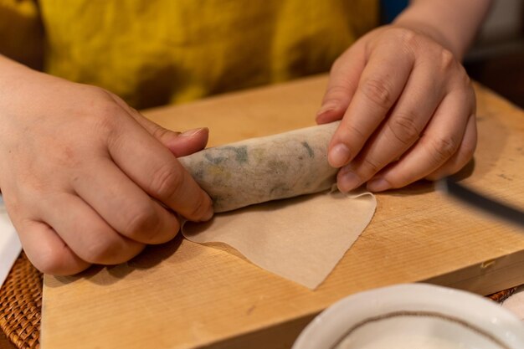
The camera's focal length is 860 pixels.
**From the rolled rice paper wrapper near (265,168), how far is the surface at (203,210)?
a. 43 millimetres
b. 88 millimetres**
a

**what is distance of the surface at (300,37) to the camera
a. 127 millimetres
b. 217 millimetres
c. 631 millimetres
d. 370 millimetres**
c

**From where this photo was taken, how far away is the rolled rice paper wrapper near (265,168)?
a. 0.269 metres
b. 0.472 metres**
b

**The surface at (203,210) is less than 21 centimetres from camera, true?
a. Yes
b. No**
b

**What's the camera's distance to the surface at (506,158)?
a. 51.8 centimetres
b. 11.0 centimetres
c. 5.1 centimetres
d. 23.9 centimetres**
a

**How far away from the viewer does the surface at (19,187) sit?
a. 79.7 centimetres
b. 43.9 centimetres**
b

